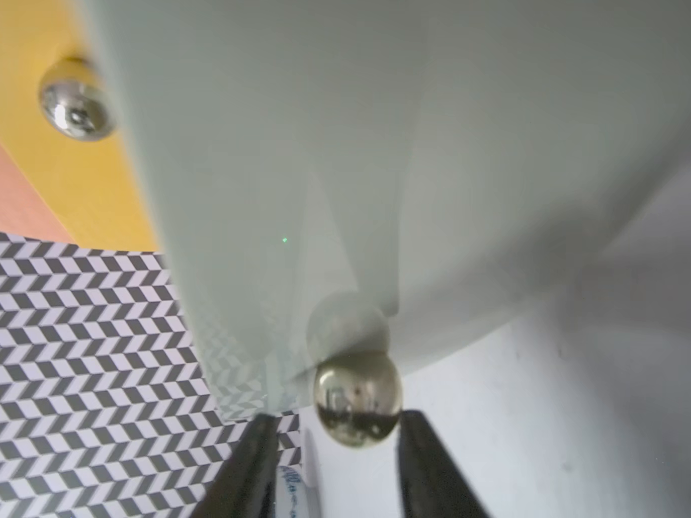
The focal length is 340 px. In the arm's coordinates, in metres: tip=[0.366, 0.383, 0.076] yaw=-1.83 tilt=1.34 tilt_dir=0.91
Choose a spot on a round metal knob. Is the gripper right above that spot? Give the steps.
Round metal knob: at (358, 397)
Going straight down, the gripper lands at: (496, 393)
Error right in the picture ~ 0.017 m (measured parallel to the ground, though from here the point appears left of the landing spot)
Error up in the picture ~ 0.016 m
Picture right, in the arm's axes = (cos(yaw), sin(yaw)) = (cos(-1.83), sin(-1.83)) = (-0.256, -0.967)
Picture up, in the arm's axes = (-sin(yaw), cos(yaw)) = (0.967, -0.256)
Move = error right * picture right + error up * picture up = 0.017 * (-0.256, -0.967) + 0.016 * (0.967, -0.256) = (0.011, -0.021) m
Goal = tip + move = (0.366, 0.383) + (0.011, -0.021) = (0.377, 0.362) m
Distance to move = sqrt(0.011**2 + (-0.021)**2) = 0.024 m
Lined up (within 0.02 m)? 0.024 >= 0.02, so no
